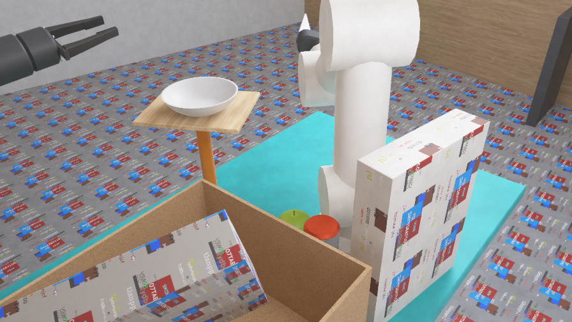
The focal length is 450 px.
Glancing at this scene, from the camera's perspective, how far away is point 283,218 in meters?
0.771

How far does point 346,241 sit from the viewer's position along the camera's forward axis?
2.485 ft

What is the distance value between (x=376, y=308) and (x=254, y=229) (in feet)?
0.671

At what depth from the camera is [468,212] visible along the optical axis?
0.869m

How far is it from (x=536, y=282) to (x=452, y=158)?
57.61 inches

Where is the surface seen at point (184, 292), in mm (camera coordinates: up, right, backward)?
(-111, -86, -378)

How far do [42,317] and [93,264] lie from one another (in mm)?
216

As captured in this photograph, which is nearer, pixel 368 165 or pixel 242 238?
pixel 368 165

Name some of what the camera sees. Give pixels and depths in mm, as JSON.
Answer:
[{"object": "box", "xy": [414, 207], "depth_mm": 561}, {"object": "bowl", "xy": [200, 96], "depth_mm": 782}]

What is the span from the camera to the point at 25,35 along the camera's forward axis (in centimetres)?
66.9

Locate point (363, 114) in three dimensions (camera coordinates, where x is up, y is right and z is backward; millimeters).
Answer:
(67, 112, -642)

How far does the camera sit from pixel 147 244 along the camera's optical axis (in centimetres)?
38.9

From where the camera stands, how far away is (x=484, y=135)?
1.997 feet

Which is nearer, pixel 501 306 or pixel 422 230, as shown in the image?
pixel 422 230

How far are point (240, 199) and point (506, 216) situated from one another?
0.554m

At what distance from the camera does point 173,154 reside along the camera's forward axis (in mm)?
2575

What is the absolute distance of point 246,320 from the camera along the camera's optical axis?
2.188 feet

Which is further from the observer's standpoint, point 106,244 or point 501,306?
point 501,306
